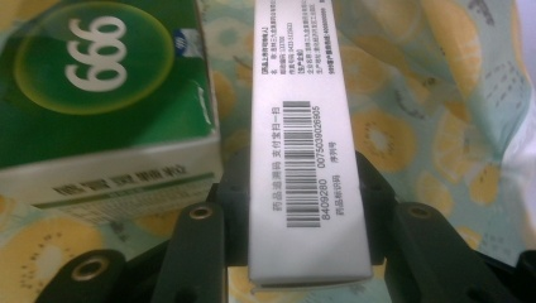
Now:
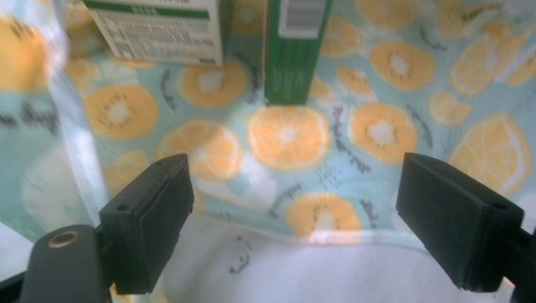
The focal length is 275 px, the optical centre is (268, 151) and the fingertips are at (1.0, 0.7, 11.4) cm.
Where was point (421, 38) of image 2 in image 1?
[398, 104]
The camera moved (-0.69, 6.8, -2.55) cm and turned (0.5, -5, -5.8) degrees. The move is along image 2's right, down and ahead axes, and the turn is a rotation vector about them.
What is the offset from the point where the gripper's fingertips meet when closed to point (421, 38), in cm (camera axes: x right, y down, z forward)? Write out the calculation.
In image 1: (398, 104)
Lens distortion: small
With the camera's turn undone = (398, 104) rotated by (-0.5, 5, 5.8) degrees = (433, 120)
Shift in y = 120 - 38 = 82 px
Pixels from centre = 120 - 151 = -31 px
Depth = (focal length · move down - pixels from centre · move ahead) / shift = (275 · 6.8 - (-31) · (-2.55)) / 82 = (1870 - 79.05) / 82 = 1790.95 / 82 = 21.8 cm
Right of the camera ≈ 12.3 cm
Down from the camera ≈ -9.1 cm
Offset = (right, down, depth) - fingertips = (12.3, -9.1, 21.8) - (1.0, 0.7, 11.4) = (11.3, -9.8, 10.4) cm
Between the fingers? no
